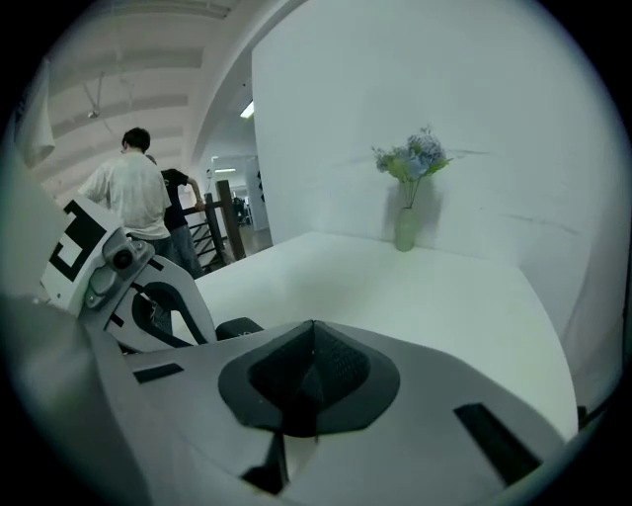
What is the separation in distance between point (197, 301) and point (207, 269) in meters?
2.201

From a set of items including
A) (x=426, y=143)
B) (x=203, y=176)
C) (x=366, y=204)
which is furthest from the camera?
(x=203, y=176)

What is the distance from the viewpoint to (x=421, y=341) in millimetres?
158

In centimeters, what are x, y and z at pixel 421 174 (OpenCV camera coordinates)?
(22.0, -15.7, 25.5)

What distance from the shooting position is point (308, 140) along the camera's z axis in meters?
0.561

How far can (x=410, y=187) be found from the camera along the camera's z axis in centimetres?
33.1

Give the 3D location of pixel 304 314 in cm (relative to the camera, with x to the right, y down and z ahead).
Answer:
(-1.9, 11.1, 24.2)

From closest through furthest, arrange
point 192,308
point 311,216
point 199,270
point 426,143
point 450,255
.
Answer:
point 192,308, point 426,143, point 450,255, point 311,216, point 199,270

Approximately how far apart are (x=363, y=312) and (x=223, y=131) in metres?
4.997

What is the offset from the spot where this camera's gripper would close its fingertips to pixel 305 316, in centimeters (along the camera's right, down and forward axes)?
(-1.0, 5.9, 13.0)

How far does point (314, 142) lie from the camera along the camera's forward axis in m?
0.548

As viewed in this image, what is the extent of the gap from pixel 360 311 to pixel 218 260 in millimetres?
2288

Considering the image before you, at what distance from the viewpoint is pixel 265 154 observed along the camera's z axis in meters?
0.794

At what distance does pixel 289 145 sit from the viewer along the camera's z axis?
25.27 inches

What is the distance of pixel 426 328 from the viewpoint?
174 millimetres

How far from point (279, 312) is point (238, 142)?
4.985 metres

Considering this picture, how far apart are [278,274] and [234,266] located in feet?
0.575

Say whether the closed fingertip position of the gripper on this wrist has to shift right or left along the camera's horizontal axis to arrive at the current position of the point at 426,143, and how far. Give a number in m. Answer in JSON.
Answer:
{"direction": "right", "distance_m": 0.225}

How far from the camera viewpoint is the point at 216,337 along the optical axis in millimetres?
115

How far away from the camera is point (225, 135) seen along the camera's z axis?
123.00 inches

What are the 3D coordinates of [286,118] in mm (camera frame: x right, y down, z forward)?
(-141, -644, 585)

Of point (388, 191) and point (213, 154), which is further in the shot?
point (213, 154)

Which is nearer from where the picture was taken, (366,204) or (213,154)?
(366,204)

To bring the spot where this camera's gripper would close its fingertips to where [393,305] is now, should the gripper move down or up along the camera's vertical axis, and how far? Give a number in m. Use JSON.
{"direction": "down", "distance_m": 0.043}

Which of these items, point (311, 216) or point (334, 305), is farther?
point (311, 216)

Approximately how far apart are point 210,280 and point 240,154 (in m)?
4.788

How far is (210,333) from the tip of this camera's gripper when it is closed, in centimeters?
8.7
